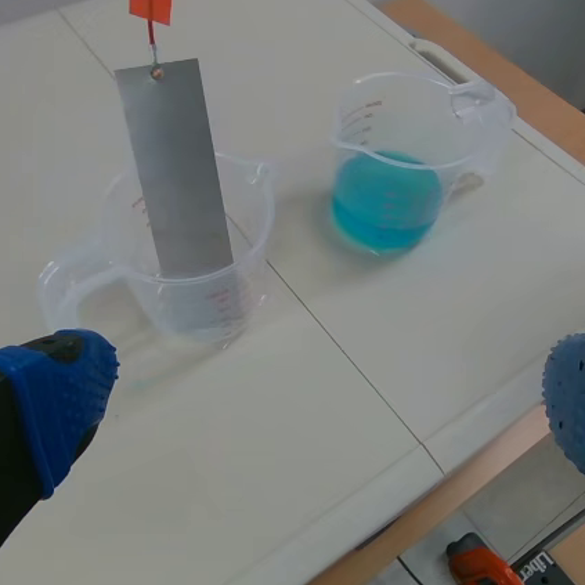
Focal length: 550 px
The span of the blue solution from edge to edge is 2.8 inches.
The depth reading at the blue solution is 13.6 inches.
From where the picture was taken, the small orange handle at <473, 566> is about 19.3 inches away.
